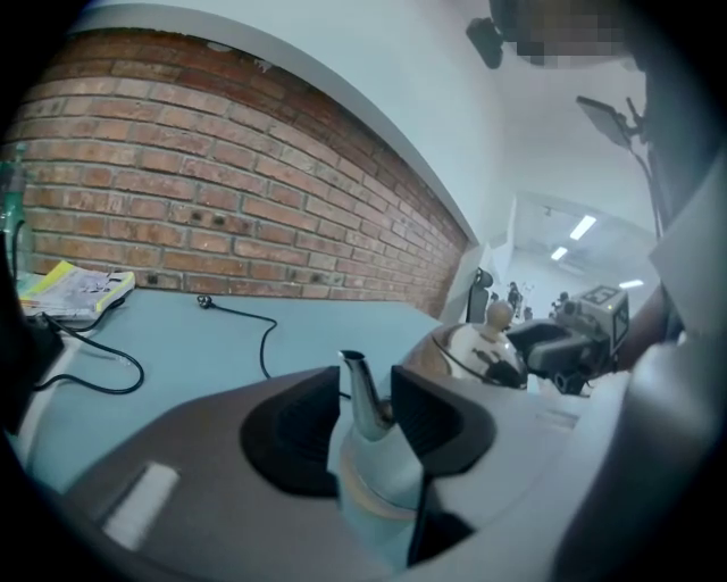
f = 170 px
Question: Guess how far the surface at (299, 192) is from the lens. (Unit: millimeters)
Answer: It's roughly 447 millimeters from the lens.

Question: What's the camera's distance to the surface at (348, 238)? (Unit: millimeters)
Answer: 623 millimeters or so.

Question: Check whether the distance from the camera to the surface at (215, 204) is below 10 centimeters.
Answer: nope

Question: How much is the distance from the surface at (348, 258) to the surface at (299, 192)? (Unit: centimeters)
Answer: Approximately 29.6 centimeters.

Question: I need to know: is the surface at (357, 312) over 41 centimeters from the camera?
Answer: yep

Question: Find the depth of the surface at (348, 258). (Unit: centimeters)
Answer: That's 65.7 centimeters.

